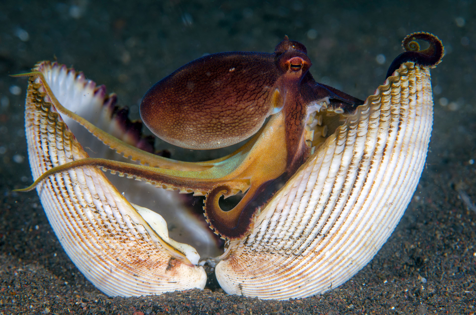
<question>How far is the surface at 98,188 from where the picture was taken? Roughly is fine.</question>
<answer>~0.07 metres</answer>
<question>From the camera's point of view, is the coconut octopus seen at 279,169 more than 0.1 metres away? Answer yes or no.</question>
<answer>No</answer>
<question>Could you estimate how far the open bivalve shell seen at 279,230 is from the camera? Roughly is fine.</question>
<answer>~0.07 metres</answer>
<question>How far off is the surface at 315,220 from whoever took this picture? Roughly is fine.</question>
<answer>~0.07 metres</answer>
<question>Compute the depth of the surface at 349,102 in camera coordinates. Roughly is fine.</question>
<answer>~0.07 metres</answer>
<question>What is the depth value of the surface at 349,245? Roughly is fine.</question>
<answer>~0.07 metres</answer>
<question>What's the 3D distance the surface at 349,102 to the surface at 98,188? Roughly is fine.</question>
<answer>~0.06 metres</answer>
